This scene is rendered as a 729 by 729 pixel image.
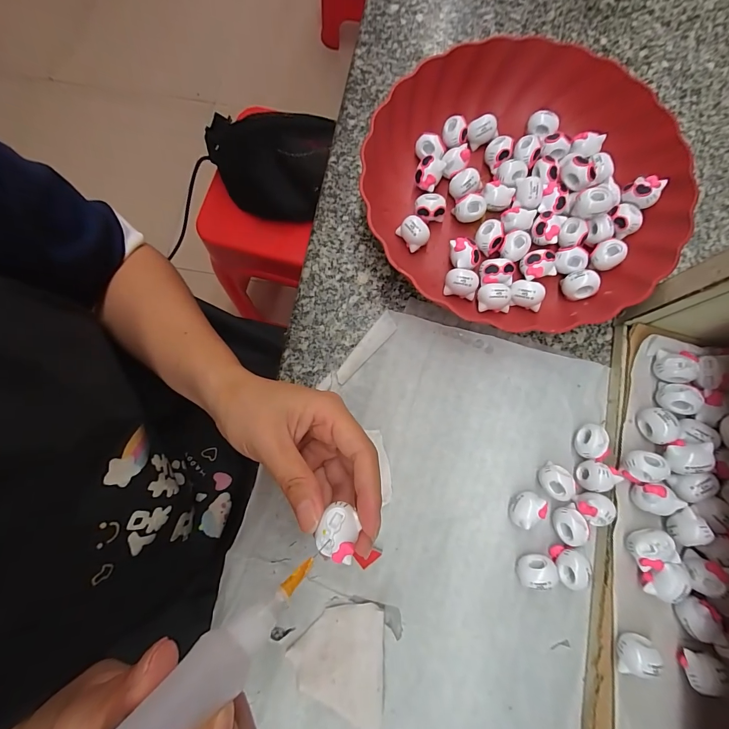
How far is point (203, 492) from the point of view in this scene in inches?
12.76

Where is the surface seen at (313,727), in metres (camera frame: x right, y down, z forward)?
(-0.034, 0.242, 0.235)

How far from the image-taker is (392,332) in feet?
0.942

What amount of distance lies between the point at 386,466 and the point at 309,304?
5.72 inches

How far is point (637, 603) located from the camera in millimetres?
237

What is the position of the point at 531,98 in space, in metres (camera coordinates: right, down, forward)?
(0.149, -0.238, 0.315)

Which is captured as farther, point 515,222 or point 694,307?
point 515,222

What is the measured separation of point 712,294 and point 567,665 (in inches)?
10.19

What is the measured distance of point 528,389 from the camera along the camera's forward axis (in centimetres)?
27.9

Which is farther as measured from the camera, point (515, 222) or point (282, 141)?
point (282, 141)

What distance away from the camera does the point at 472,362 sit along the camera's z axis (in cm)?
28.3

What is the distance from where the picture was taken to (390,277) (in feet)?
0.988

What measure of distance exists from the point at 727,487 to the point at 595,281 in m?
0.163

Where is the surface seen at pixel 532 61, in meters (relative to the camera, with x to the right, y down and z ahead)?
(0.142, -0.256, 0.299)

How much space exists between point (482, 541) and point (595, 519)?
0.078 meters

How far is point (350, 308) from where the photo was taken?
29.7 cm

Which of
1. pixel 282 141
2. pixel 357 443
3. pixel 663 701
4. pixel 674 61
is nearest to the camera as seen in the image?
pixel 357 443

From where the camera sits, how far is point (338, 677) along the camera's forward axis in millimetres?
233

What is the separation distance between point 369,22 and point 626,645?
0.563 metres

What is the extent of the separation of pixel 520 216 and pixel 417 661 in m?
0.340

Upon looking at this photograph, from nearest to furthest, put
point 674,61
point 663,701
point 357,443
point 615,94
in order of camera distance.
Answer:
point 357,443 → point 663,701 → point 615,94 → point 674,61

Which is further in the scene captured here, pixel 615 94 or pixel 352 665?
pixel 615 94

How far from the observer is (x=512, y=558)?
0.255 meters
